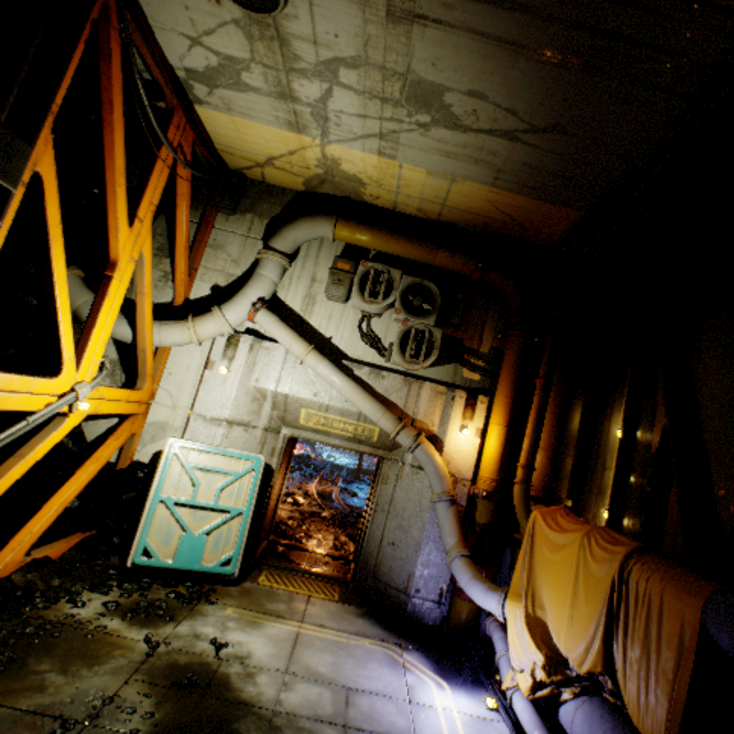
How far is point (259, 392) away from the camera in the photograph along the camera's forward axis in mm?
9177

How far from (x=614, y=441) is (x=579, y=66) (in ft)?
19.9

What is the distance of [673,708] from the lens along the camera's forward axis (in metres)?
3.92

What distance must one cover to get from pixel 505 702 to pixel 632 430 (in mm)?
4280

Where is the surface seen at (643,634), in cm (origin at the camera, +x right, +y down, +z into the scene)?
(267, 256, 461)

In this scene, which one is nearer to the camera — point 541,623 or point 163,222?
point 541,623

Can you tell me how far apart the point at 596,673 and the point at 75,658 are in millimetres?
5577

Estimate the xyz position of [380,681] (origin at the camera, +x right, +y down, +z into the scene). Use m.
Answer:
(0.20, 3.92, 6.31)

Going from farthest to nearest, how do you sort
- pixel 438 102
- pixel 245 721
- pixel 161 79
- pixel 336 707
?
pixel 161 79, pixel 438 102, pixel 336 707, pixel 245 721

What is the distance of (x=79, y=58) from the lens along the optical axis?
17.0 ft

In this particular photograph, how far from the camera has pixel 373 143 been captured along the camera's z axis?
24.0 ft

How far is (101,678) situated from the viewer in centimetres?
524

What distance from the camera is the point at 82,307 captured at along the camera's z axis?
8455 mm

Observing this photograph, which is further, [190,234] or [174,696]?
[190,234]

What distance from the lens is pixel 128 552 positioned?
8682mm

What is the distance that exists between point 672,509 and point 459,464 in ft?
11.3

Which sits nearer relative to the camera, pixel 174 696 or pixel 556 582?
pixel 174 696

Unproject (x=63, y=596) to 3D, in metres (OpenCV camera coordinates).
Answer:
(-3.80, 2.88, 6.67)

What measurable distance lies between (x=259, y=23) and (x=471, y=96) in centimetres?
261

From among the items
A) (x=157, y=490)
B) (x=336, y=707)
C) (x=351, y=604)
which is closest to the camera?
(x=336, y=707)

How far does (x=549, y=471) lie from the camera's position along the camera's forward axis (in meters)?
8.29

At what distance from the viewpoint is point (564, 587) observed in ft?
20.3

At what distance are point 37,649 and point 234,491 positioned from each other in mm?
3378
